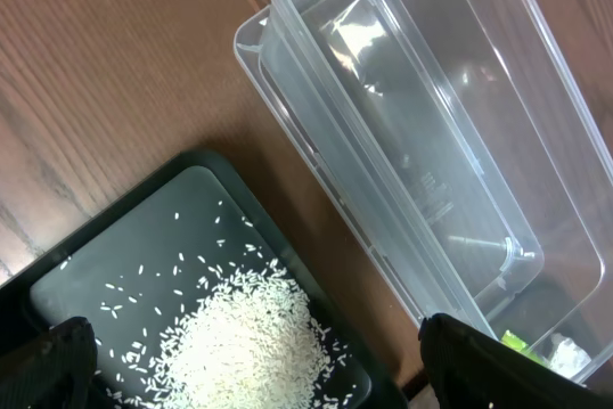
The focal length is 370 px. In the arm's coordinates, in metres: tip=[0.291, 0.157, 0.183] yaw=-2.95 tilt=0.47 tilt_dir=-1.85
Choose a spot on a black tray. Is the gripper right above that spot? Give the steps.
Black tray: pixel (29, 305)
Spot straight below the gripper: (196, 238)
Offset right in the picture ≈ -0.119 m
Offset up in the picture ≈ -0.048 m
Picture right, in the arm's axes = (cos(yaw), sin(yaw)) = (cos(-2.95), sin(-2.95)) = (-0.982, -0.190)
Picture up, in the arm's axes = (-sin(yaw), cos(yaw)) = (0.190, -0.982)
Move = offset right × picture right + offset up × picture up = -0.119 × (-0.982, -0.190) + (-0.048) × (0.190, -0.982) = (0.108, 0.070) m
New position = tip + move = (0.291, 0.157) + (0.108, 0.070) = (0.399, 0.227) m
Length of the move = √(0.108² + 0.070²) = 0.129 m
Lined up (within 0.02 m)? 0.129 ≥ 0.02, so no
